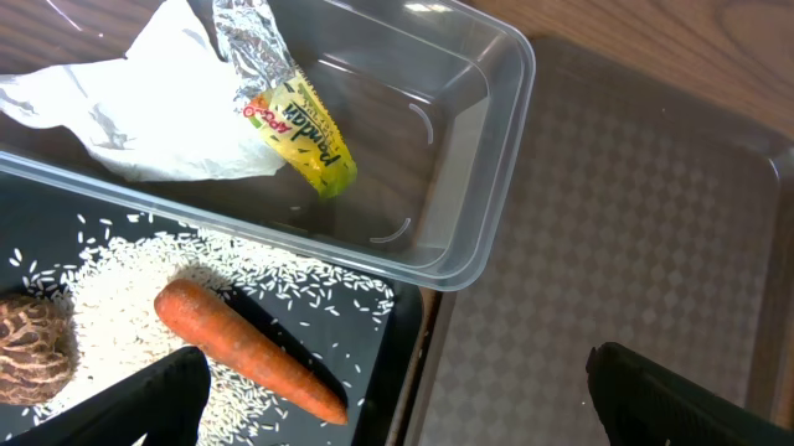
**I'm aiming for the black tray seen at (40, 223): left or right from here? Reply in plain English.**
Hmm, left.

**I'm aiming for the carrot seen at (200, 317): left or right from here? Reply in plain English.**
Hmm, left.

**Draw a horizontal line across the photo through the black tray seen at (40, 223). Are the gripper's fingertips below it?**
Yes.

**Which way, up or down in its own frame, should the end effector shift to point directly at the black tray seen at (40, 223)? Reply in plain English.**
For pointing at the black tray seen at (40, 223), the required vertical shift in the gripper's own frame is down.

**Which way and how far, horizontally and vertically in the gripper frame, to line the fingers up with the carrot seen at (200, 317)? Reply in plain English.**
To center the carrot seen at (200, 317) on the tool axis, the gripper moves 10.9 cm left and 7.1 cm down.

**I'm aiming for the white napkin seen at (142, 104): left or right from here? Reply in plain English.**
Hmm, left.

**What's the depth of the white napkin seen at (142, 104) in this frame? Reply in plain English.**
The white napkin seen at (142, 104) sits about 23.2 cm away.

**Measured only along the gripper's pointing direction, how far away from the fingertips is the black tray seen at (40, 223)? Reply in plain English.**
About 13.4 cm along the axis.

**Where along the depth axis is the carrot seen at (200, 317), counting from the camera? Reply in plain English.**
The camera is 22.0 cm from the carrot seen at (200, 317).

